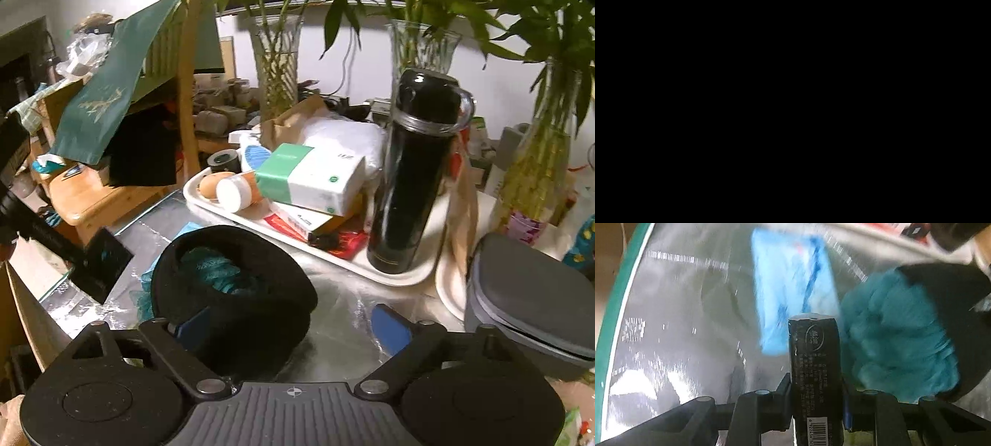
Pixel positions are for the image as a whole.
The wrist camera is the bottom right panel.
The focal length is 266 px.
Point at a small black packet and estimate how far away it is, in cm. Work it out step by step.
Pixel: (815, 381)
Edges: (791, 384), (842, 383)
Size in the image = √((842 - 791)² + (384 - 383)²) = 51 px
Real size ≈ 2.4 cm
Depth = focal length × real size / size in the image = 266 × 2.4 / 51 = 12.5 cm
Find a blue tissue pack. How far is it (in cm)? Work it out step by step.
Pixel: (791, 287)
Edges: (754, 293), (834, 285)
Size in the image = √((834 - 754)² + (293 - 285)²) = 80 px
Real size ≈ 7.9 cm
Depth = focal length × real size / size in the image = 266 × 7.9 / 80 = 26.3 cm
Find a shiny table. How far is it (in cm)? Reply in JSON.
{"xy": [676, 295], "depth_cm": 22.2}
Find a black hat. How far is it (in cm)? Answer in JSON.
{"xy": [973, 324], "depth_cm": 18.2}
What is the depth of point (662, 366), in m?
0.20
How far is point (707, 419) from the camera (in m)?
0.08
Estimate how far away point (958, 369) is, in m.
0.18
